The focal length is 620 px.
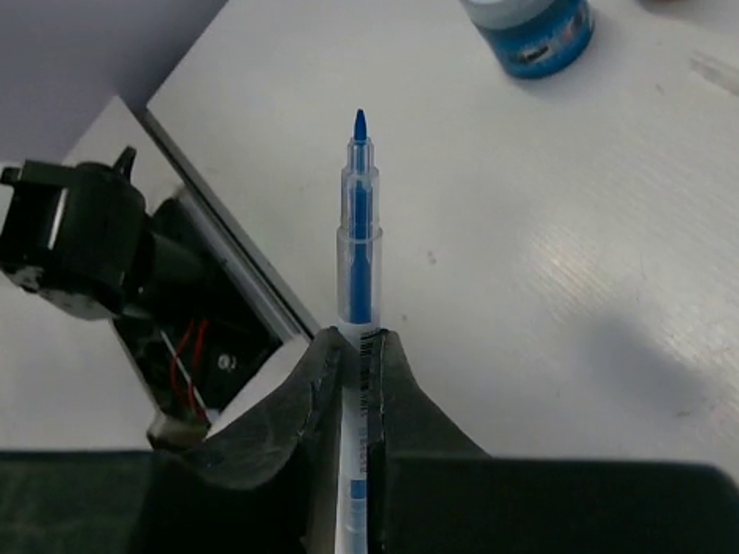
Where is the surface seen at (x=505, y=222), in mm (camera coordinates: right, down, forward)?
(80, -32, 360)

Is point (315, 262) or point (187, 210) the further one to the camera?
point (187, 210)

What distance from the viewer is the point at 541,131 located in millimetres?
367

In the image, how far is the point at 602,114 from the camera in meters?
0.348

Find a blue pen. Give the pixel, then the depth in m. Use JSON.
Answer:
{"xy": [357, 232], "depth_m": 0.130}

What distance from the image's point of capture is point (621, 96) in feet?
1.133

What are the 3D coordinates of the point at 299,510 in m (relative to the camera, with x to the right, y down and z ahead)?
(-0.007, 0.023, 0.062)

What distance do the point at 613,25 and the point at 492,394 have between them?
23.1cm

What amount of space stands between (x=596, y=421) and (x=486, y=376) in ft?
0.203

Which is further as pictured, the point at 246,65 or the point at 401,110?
the point at 246,65

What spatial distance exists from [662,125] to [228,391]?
316 mm

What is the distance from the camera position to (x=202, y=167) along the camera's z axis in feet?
1.766

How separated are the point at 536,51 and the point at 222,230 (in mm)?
271

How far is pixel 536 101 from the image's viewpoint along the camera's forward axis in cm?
37.5

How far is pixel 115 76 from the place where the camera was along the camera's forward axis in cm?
63.9

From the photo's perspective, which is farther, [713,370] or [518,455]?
[518,455]

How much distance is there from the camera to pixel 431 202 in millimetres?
393

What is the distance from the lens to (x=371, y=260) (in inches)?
5.22
